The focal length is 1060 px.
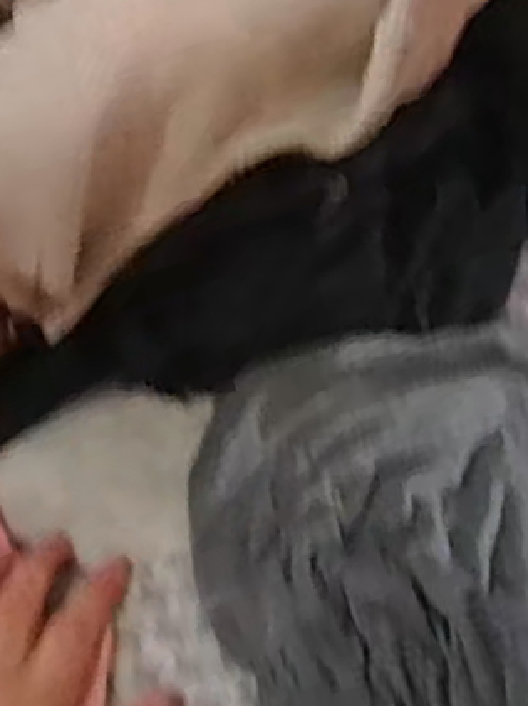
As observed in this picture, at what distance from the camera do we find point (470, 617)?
0.442m

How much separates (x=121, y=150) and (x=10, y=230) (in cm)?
6.3

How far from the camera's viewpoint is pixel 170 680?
1.543 feet

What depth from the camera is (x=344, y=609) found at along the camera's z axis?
1.491 ft

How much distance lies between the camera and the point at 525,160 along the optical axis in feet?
1.875

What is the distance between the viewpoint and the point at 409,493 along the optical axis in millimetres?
490

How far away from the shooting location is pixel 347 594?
458 mm

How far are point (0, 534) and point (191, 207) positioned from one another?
18.1cm

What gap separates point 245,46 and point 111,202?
9.5 centimetres

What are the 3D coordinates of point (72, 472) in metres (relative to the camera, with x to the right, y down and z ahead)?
(-0.090, 0.056, 0.520)

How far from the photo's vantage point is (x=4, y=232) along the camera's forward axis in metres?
0.453

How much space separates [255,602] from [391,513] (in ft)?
0.260

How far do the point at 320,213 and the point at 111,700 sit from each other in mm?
251

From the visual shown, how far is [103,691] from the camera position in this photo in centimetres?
47.4

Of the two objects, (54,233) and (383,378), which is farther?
(383,378)

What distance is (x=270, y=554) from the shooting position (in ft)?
1.544

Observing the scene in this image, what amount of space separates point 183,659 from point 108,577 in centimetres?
5.6

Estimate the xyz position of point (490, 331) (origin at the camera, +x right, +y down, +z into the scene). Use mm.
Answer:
(118, -11, 541)

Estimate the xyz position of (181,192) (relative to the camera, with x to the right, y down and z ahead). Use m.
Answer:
(-0.037, -0.075, 0.496)
